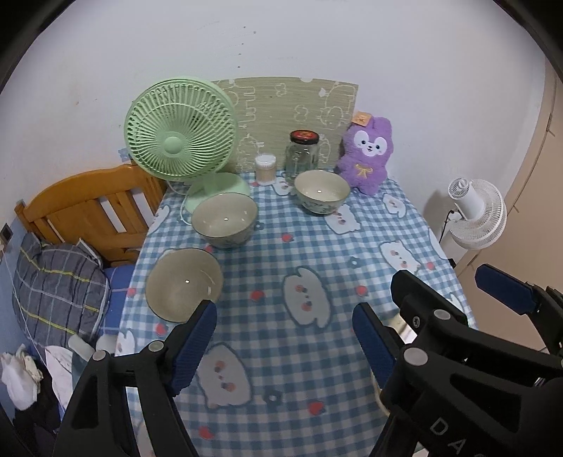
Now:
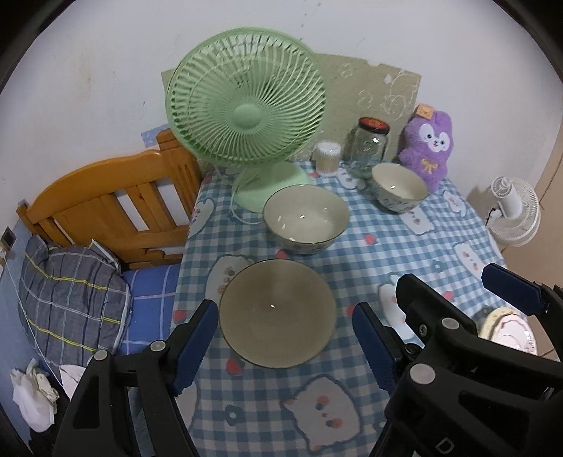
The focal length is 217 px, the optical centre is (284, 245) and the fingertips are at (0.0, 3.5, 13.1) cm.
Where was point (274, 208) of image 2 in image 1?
[202, 212]
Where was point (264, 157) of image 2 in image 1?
[193, 173]
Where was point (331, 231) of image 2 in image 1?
[242, 229]
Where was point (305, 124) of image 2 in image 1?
[217, 147]
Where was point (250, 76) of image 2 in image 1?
[178, 114]
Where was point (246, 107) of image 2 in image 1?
[172, 139]
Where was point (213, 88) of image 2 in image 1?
[154, 123]
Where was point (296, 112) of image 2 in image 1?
[207, 139]
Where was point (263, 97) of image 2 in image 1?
[184, 130]
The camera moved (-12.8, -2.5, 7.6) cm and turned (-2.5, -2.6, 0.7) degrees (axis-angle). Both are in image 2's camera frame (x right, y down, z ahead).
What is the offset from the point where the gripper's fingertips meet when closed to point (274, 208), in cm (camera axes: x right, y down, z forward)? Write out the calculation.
In image 1: (202, 212)
Lens distortion: too large to triangulate
Depth by eye ≈ 33.4 cm
Right of the camera = (x − centre x) × depth ÷ focal length = (274 − 284) × 33.4 ÷ 217 = -1.5 cm
Down from the camera = (y − centre y) × depth ÷ focal length = (208 − 245) × 33.4 ÷ 217 = -5.7 cm
Offset = (right, down, depth) − fingertips = (-1.5, -5.7, 33.4) − (0.0, 3.5, 13.1) = (-1.5, -9.2, 20.3) cm
Is that point where the fingertips would close? no
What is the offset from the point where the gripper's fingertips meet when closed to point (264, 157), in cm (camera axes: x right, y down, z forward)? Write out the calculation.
In image 1: (193, 173)
Lens distortion: too large to triangulate
Depth by eye ≈ 29.0 cm
Right of the camera ≈ -2.8 cm
Down from the camera ≈ -12.6 cm
Offset = (right, down, depth) − fingertips = (-2.8, -12.6, 29.0) − (0.0, 3.5, 13.1) = (-2.8, -16.1, 15.9) cm
Is that point where the fingertips would close? no
